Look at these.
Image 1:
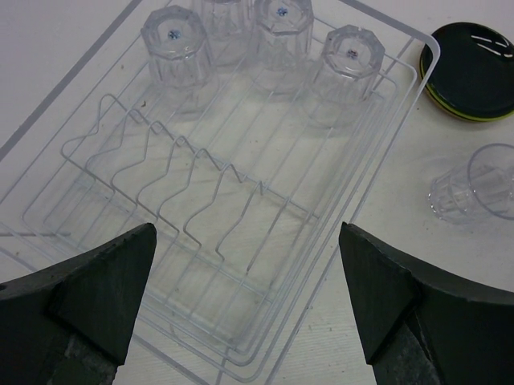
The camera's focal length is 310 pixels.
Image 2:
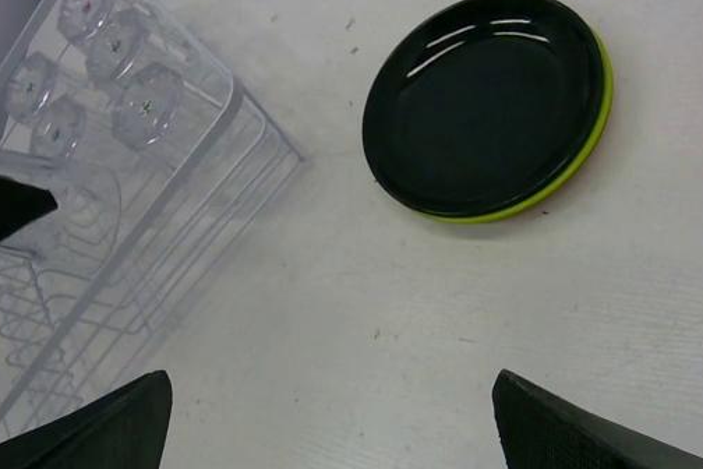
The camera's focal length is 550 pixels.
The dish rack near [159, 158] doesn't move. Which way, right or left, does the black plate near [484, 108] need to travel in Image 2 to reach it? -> Left.
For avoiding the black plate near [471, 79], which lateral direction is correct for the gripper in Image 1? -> Left.
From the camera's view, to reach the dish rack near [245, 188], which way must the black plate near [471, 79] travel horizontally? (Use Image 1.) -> Left.
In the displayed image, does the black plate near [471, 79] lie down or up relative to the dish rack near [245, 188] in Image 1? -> Up.
